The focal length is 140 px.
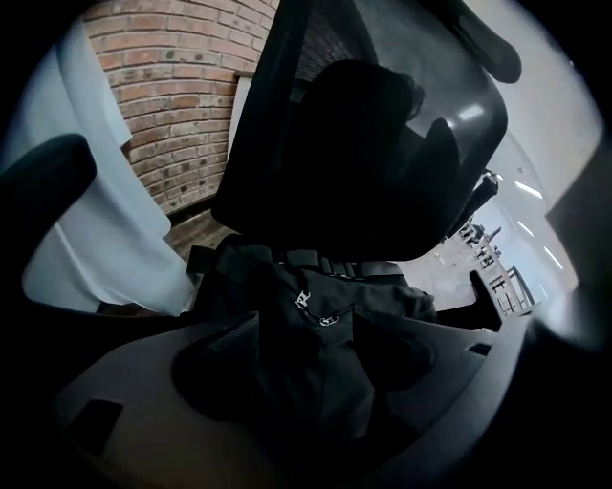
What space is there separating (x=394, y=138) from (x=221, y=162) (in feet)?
2.712

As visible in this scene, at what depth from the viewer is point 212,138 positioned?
514 millimetres

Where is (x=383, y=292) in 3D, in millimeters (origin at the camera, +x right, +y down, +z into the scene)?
(154, 94, 254)

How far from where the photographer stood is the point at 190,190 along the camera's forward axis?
606 mm

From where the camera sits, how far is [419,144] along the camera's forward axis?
0.150 m

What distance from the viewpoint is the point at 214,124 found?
472mm

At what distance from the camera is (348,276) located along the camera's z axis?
0.920ft

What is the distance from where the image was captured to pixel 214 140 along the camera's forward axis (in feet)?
1.750

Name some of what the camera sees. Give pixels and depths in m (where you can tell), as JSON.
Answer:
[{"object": "black office chair", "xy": [363, 162], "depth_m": 0.168}, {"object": "brick wall", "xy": [183, 104]}]

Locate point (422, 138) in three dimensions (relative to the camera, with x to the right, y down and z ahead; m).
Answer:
(0.168, -0.153, 0.144)

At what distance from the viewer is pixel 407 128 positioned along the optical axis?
0.137 m

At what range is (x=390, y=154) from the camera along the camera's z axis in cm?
15.9

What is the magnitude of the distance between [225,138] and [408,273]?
5.689 feet

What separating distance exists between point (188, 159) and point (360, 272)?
0.811 meters

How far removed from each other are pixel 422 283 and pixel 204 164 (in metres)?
1.964
